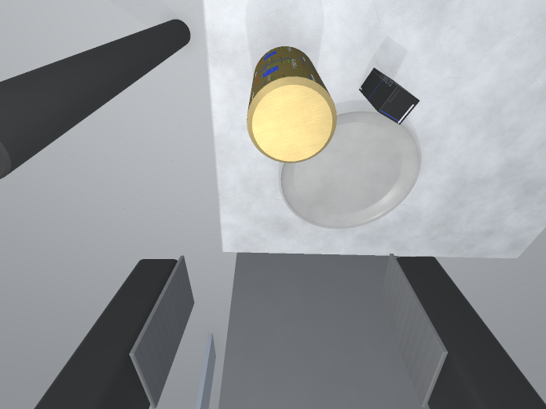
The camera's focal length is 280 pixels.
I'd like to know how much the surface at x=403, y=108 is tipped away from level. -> 0°
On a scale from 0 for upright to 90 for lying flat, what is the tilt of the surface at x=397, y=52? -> 90°
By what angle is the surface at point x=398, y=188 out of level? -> 24°
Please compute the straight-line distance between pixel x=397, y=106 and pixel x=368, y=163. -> 12 centimetres
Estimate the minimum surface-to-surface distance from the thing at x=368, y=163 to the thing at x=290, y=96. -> 2 centimetres
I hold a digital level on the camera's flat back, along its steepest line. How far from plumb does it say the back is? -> 51°
